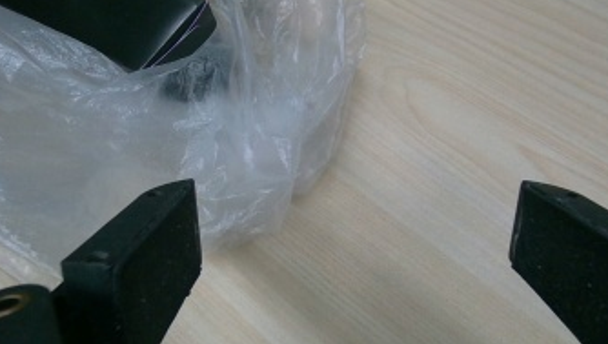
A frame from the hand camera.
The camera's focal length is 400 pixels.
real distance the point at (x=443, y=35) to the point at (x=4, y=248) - 0.263 m.
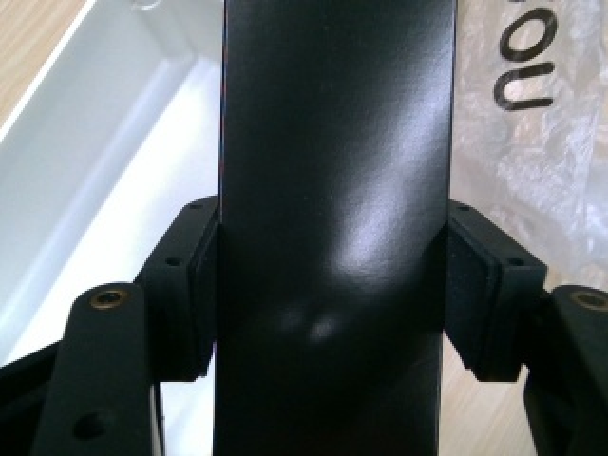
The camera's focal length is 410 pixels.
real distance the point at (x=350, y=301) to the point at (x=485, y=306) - 0.028 m.
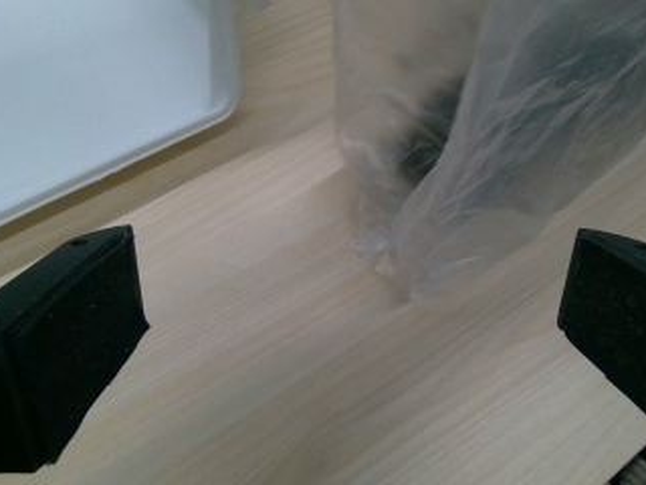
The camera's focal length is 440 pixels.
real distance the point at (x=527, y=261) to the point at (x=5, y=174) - 0.273 m.
